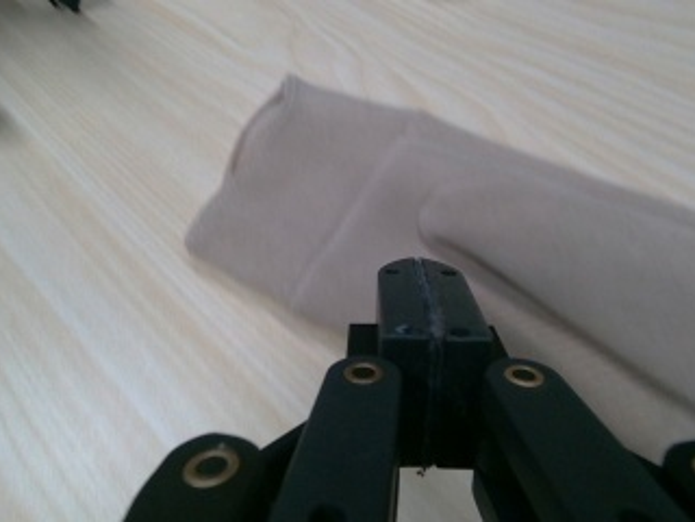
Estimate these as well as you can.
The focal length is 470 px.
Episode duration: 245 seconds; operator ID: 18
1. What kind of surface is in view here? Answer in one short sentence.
It is a flat, pale surface with a wood-grain pattern.
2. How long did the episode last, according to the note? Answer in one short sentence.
The episode lasted 245 seconds.
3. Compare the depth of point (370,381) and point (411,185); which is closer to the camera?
Point (370,381) is in front.
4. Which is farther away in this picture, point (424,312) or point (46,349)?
Looks like point (46,349).
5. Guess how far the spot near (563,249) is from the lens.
Looks like 136 mm.
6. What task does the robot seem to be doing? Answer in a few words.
Handling or folding fabric
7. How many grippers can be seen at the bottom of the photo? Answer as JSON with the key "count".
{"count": 1}
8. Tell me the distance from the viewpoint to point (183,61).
Point (183,61) sits about 211 mm away.
